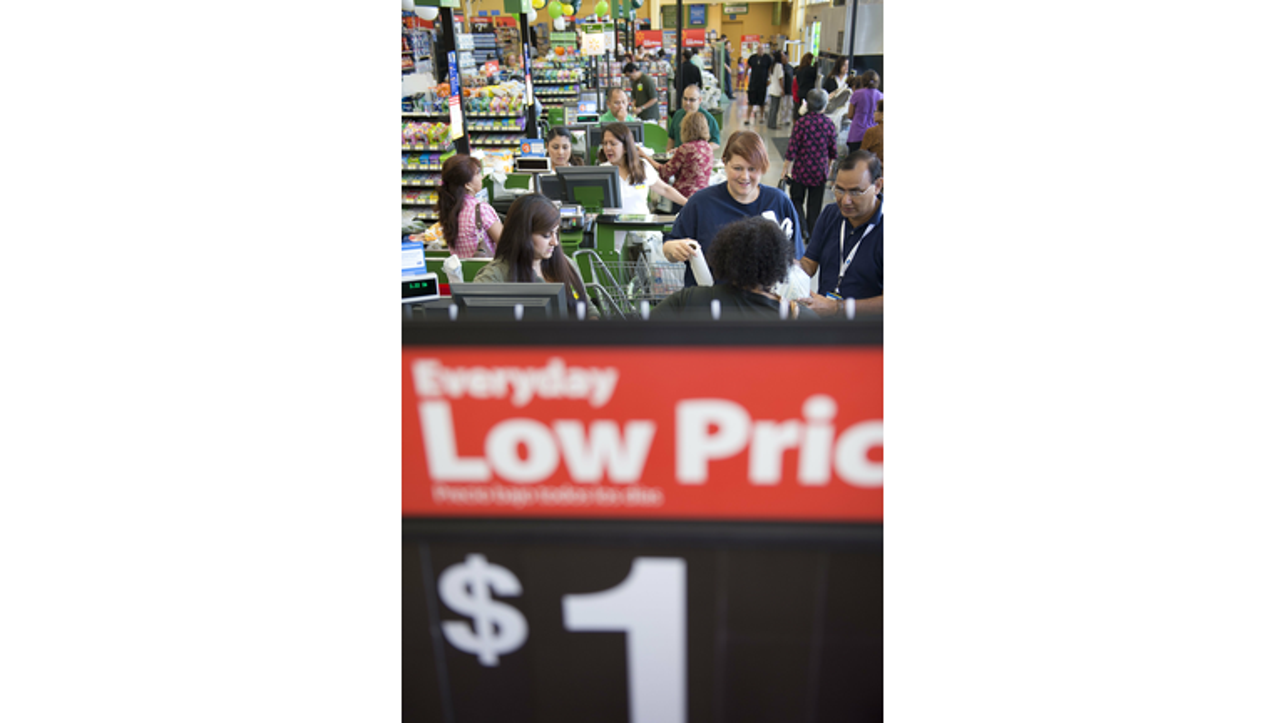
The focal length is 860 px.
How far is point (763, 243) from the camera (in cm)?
223.7
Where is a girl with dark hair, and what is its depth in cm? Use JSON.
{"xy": [742, 275], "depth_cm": 227.7}
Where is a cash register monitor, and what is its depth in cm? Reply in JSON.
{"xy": [509, 298], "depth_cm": 226.3}
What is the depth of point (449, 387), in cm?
127.3
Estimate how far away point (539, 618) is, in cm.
138.1
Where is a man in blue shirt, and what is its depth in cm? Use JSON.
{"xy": [850, 240], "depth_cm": 290.0}
